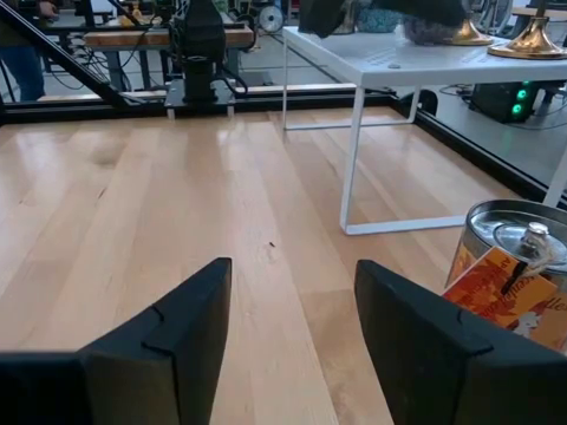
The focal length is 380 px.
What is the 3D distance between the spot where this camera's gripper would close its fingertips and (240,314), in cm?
18.5

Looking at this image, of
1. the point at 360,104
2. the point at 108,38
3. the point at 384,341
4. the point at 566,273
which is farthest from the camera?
the point at 108,38

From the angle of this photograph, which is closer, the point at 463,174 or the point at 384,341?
the point at 384,341

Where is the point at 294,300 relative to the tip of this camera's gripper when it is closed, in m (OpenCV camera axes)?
(0.004, 0.050, 0.187)

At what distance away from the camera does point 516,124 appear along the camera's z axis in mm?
3322

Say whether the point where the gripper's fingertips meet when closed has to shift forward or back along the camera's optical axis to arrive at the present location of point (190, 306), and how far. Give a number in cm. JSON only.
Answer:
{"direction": "back", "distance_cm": 3.6}

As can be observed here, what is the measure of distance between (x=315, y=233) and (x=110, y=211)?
0.220 m

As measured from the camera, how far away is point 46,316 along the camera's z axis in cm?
27.2

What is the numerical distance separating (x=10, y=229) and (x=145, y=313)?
0.388 meters

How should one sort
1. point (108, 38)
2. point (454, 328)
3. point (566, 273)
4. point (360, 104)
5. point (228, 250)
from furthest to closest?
point (108, 38), point (228, 250), point (360, 104), point (566, 273), point (454, 328)

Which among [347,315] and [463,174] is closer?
[347,315]

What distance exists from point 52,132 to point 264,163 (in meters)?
0.369

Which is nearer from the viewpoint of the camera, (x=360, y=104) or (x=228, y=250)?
(x=360, y=104)

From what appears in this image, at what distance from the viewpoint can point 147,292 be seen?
0.299 m

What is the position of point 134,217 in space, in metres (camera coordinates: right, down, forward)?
(-0.156, 0.006, 0.391)

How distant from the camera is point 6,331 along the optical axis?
0.259m

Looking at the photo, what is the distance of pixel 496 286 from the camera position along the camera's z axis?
0.207m

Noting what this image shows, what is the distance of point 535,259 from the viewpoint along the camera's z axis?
0.213 m

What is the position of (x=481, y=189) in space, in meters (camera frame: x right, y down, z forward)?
(0.231, -0.027, 0.462)

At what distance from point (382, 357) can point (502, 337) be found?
3.0 centimetres

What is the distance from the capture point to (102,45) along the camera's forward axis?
67.13 inches

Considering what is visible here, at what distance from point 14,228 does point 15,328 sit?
149 millimetres

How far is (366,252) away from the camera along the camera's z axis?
352 mm

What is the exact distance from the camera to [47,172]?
1.562 ft

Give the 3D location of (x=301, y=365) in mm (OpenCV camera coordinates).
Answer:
(11, 98, 247)

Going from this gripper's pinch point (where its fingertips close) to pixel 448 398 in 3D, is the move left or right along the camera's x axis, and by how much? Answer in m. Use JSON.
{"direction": "right", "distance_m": 0.024}
